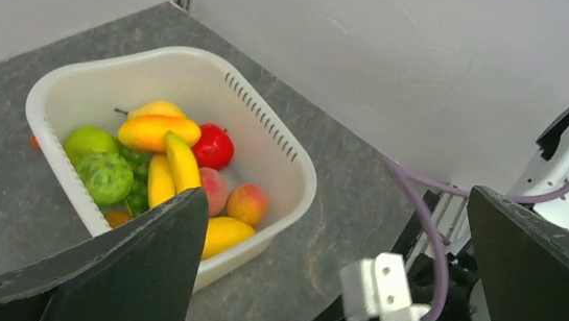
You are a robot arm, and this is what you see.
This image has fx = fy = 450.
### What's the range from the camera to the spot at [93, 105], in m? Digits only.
0.691

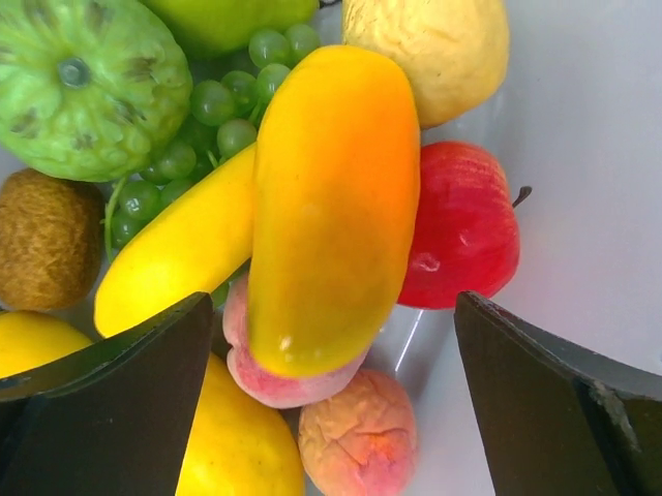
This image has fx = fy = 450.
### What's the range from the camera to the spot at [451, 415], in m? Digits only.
0.238

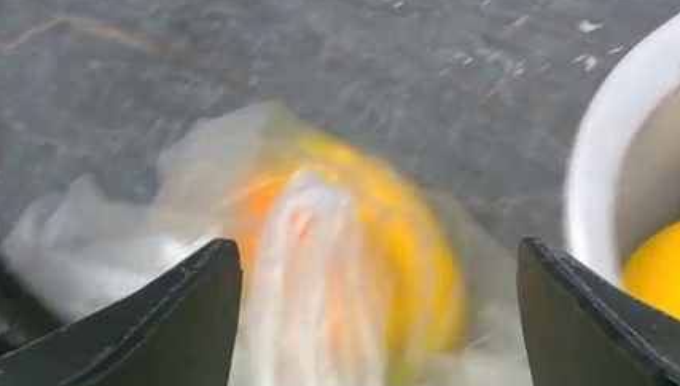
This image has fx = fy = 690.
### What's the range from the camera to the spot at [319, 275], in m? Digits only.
0.247

